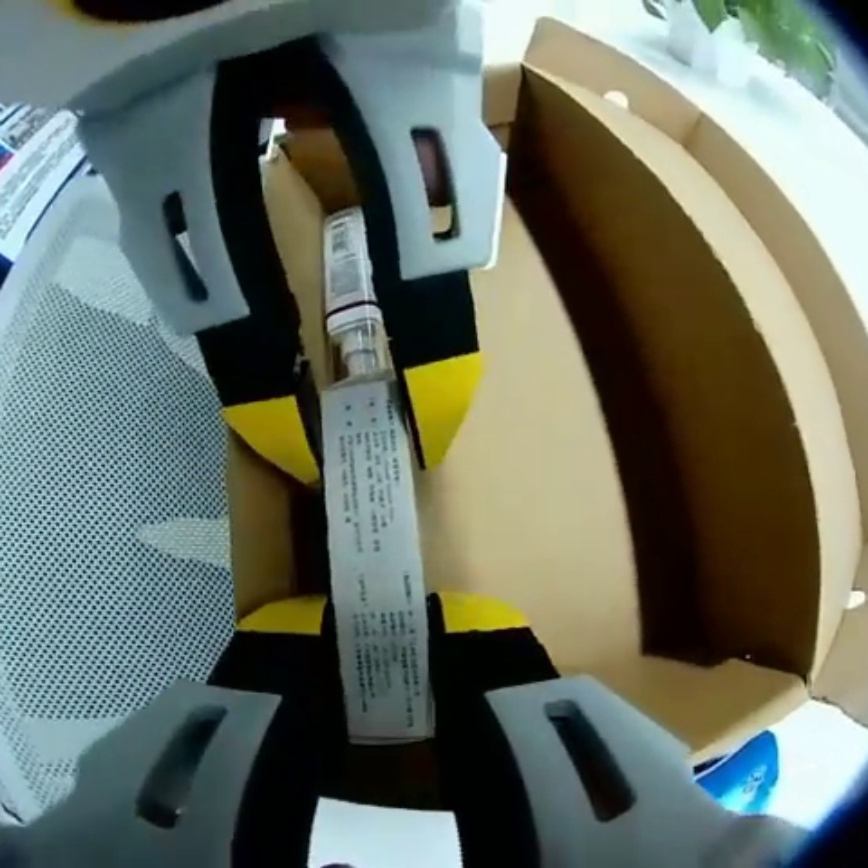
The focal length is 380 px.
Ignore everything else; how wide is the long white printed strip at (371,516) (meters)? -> Maybe 0.028 meters.
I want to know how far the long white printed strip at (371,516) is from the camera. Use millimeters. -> Estimated at 109 millimeters.
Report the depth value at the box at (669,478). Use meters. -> Estimated at 0.123 meters.
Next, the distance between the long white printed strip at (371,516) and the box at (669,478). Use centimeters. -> ~12.3 centimeters
